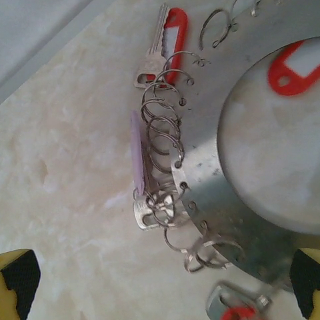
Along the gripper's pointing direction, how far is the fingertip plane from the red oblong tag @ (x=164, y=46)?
about 10.8 centimeters
